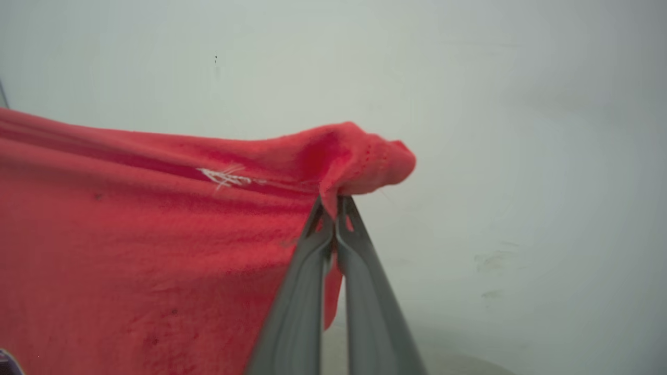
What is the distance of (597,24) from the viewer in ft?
1.199

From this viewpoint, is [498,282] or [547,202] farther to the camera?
[498,282]

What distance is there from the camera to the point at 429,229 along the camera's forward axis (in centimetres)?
57.8

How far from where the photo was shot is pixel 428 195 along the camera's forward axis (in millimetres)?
549

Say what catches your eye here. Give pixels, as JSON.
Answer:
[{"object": "garment", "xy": [359, 157]}]

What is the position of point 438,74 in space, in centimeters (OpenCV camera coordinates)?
(19.8, -20.5, 46.7)

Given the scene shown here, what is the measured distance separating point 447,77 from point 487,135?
0.445 feet

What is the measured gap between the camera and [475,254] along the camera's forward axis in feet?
1.894

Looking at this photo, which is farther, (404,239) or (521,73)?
(404,239)

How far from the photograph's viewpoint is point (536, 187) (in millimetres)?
499

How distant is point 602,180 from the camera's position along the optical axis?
46.7cm

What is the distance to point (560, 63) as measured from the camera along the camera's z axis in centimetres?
41.8

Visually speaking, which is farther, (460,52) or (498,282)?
(498,282)

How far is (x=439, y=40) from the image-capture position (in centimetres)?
44.9

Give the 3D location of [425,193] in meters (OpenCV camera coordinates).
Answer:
(0.204, 0.017, 0.549)

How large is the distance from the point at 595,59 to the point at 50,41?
3.923 ft

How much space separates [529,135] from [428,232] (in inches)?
10.84

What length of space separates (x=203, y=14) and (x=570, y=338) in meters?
1.138
